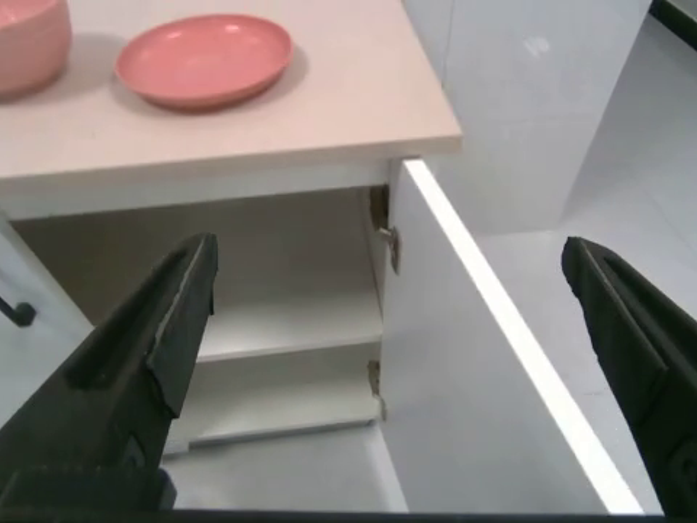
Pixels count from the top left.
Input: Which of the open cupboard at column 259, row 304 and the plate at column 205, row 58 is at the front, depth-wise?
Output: plate
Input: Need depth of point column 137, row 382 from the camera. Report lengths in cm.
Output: 7.8
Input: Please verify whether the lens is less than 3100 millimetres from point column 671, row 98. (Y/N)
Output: Y
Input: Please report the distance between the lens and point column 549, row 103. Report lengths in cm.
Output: 109.5
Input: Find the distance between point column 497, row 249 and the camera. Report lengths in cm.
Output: 134.2
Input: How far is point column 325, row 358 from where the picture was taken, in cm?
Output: 96.4
